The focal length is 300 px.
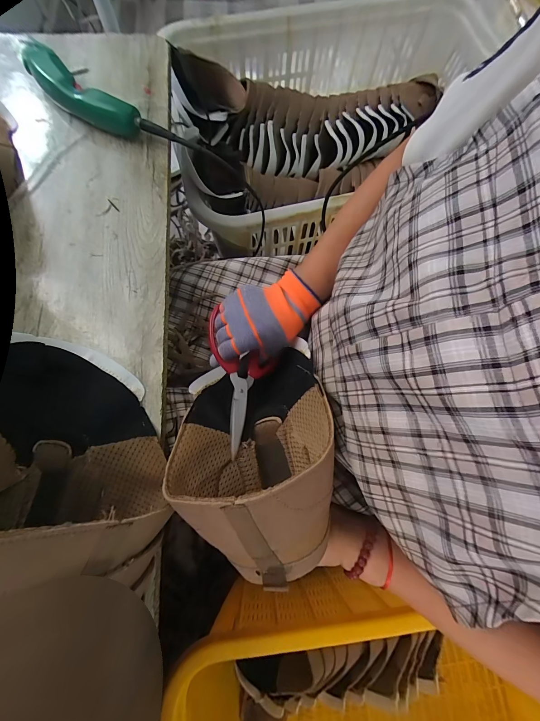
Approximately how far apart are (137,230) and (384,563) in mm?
485

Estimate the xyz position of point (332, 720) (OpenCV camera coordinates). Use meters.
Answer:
(0.151, 0.873, 0.719)

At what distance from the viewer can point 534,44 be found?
0.562 feet

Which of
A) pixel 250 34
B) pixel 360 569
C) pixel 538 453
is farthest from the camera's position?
pixel 250 34

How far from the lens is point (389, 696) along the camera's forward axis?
0.629 metres

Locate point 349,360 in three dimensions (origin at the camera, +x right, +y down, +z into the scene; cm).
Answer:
(6.2, 0.0, 23.4)

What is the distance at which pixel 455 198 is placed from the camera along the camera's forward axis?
182 mm

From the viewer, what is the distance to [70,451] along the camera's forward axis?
10.91 inches

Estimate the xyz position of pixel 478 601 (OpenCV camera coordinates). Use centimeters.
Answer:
(12.8, 14.8, 18.2)

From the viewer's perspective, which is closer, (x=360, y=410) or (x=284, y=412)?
(x=360, y=410)

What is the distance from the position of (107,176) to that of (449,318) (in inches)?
19.55

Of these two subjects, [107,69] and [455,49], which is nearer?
[107,69]

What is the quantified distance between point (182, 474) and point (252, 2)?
230.8 cm

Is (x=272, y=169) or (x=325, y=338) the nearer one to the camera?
(x=325, y=338)

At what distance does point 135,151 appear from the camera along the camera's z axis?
0.443 m

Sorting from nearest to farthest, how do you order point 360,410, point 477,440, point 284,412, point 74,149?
point 477,440
point 360,410
point 284,412
point 74,149

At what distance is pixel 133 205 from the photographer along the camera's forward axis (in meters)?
0.415

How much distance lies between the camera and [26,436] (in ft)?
0.870

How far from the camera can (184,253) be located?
3.032ft

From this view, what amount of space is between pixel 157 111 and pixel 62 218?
0.238m

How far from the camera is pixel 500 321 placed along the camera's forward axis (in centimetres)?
14.4

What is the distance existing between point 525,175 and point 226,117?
2.388 feet

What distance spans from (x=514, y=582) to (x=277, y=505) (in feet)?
0.458
